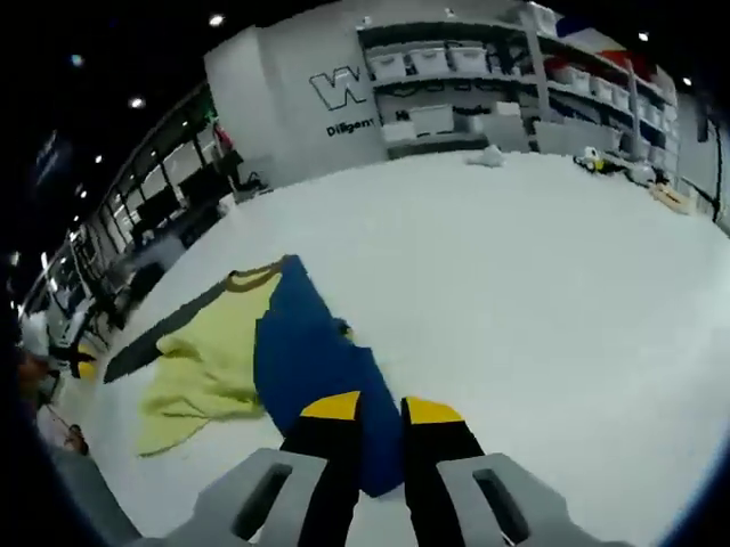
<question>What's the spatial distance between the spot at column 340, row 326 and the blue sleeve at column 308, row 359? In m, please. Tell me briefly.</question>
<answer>Just about 0.044 metres.</answer>
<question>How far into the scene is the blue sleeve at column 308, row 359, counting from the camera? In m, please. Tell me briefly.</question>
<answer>About 0.200 metres.</answer>
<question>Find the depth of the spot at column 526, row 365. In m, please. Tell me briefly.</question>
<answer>Somewhere near 0.172 metres.</answer>
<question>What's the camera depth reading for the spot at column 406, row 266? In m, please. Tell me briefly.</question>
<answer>0.314 metres, roughly.</answer>
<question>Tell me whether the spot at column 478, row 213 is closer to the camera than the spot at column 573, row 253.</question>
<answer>no</answer>
